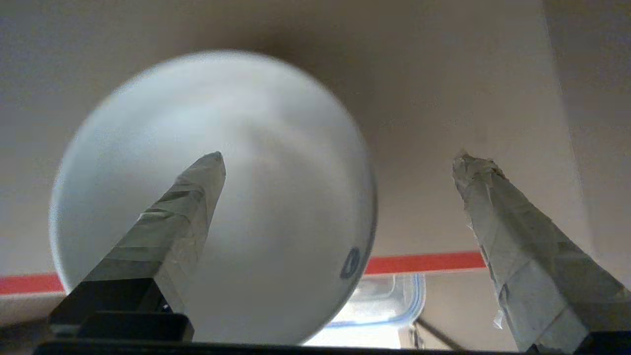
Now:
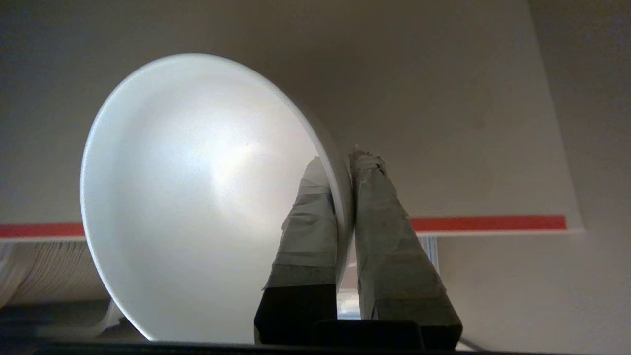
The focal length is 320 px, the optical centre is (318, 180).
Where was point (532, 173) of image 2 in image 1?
[537, 196]
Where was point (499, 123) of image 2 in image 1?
[500, 135]
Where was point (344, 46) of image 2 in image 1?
[318, 37]
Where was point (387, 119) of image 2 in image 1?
[371, 131]
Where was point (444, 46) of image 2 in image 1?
[438, 38]
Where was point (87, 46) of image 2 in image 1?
out of view
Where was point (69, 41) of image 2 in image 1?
out of view
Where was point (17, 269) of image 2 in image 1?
out of view
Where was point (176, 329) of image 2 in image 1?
out of view
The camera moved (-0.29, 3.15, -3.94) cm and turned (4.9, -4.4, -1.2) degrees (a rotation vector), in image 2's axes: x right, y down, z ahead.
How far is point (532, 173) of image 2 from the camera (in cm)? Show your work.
In image 1: (537, 196)
Lens distortion: small
Corrected for the turn = (537, 196) rotated by (-4.9, 4.4, 1.2) degrees = (577, 231)
Parallax in y = 231 − 173 = 58 px
Pixels from centre = 231 − 180 = 51 px
Depth = (focal length × move down − pixels from centre × move ahead) ÷ parallax = (320 × 3.15 − 51 × (-3.94)) ÷ 58 = (1008 − (-200.94)) ÷ 58 = 1208.94 ÷ 58 = 20.8 cm
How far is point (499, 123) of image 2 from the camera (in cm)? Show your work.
In image 1: (500, 135)
Lens distortion: small
Corrected for the turn = (500, 135) rotated by (-4.9, 4.4, 1.2) degrees = (533, 165)
Parallax in y = 165 − 123 = 42 px
Pixels from centre = 165 − 180 = -15 px
Depth = (focal length × move down − pixels from centre × move ahead) ÷ parallax = (320 × 3.15 − (-15) × (-3.94)) ÷ 42 = (1008 − 59.1) ÷ 42 = 948.9 ÷ 42 = 22.6 cm
